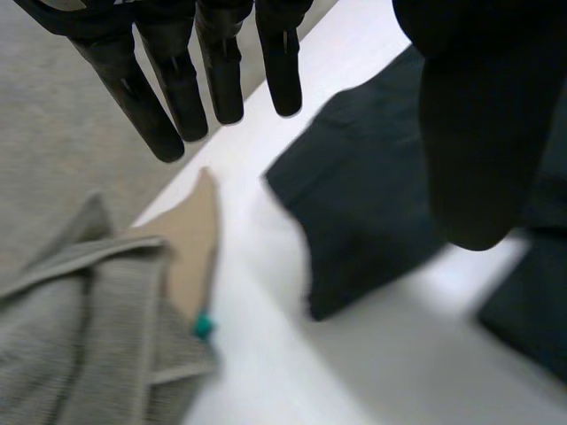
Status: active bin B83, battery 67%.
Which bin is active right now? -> The active bin is B83.
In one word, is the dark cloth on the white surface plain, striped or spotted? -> Plain
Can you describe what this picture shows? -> A blurry view past black gripper fingers shows dark cloth and a grey cloth on a white surface, with a tan object with a teal spot beside the grey cloth.
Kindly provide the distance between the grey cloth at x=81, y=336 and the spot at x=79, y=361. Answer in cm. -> 2.0
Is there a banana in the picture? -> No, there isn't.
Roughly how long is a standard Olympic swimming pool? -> 50 metres
